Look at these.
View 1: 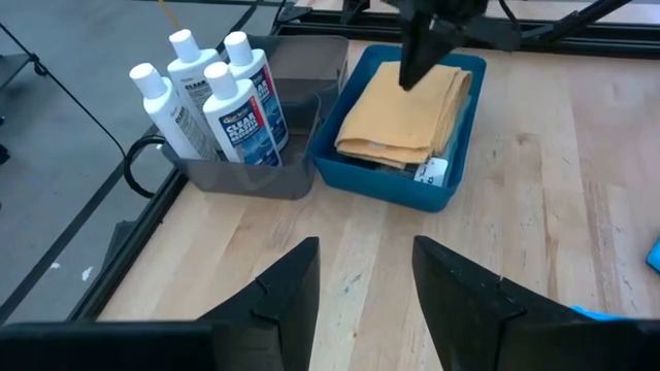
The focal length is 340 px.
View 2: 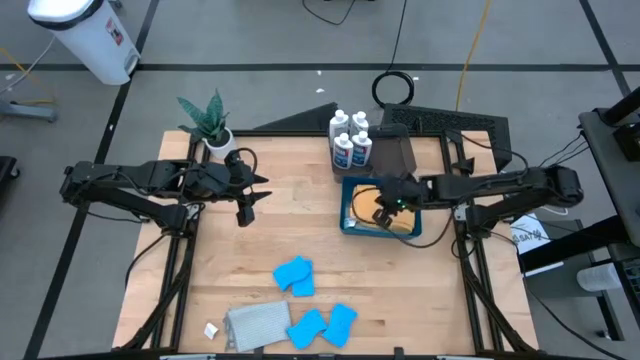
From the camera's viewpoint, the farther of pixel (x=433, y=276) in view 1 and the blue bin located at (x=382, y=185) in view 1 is the blue bin located at (x=382, y=185) in view 1.
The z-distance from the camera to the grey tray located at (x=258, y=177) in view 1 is 42.5 cm.
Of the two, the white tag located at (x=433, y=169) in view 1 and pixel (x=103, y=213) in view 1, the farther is pixel (x=103, y=213) in view 1.
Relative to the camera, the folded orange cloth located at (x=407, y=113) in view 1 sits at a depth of 44.0 cm.
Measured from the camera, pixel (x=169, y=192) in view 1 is 47.3 cm away.
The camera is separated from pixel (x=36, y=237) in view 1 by 153.8 cm.
